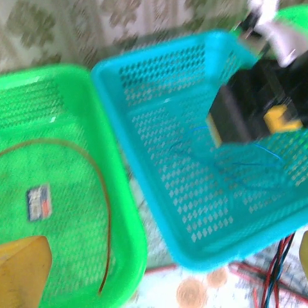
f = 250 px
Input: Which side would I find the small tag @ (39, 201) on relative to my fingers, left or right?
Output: left
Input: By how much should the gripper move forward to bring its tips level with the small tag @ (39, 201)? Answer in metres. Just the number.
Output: 0.242
